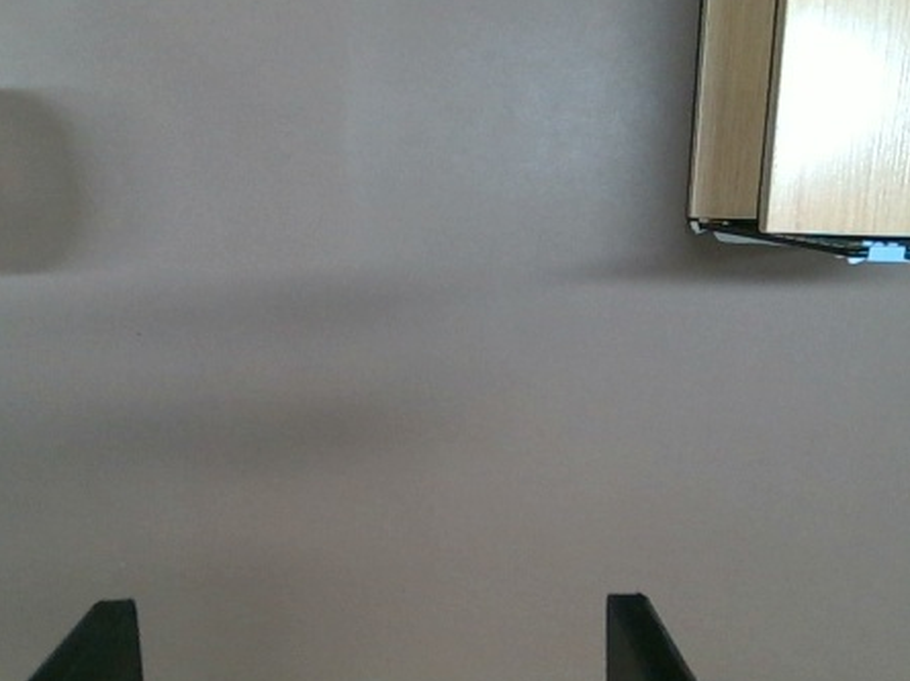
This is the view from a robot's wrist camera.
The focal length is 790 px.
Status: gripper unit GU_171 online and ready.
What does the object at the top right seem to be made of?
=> It seems to be made of wood or a wood-grain laminate.
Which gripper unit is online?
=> GU_171
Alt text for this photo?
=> A plain grey surface with the corner of a wood-grain object at the upper right and two dark gripper fingers at the bottom.
what's the in-plane offset to the point located at (892, 29) from the tool tip's line
(in cm) Leave out the unit. Use signs: + is right and down.
=> [25.0, -17.1]
distance from camera to the point located at (892, 29) (cm)? Leave out the unit.
=> 40.9
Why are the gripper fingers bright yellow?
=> They're not yellow; they're black.
